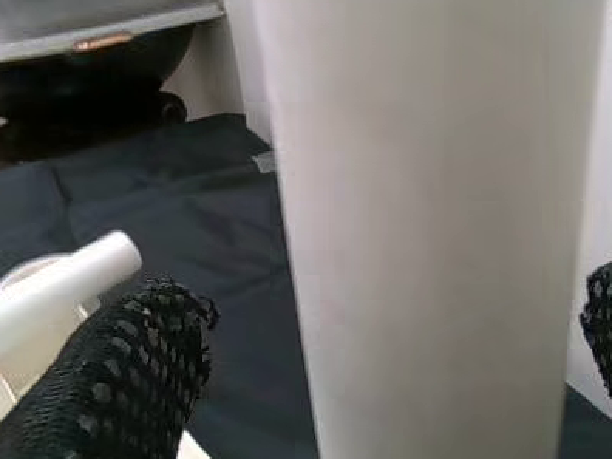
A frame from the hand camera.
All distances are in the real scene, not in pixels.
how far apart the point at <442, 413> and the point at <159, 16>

0.699 m

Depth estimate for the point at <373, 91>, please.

0.063 m

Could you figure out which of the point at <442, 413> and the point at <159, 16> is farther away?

the point at <159, 16>

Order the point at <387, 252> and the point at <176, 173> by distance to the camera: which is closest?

the point at <387, 252>

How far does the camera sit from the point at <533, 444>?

0.087 m

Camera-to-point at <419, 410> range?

0.078 m

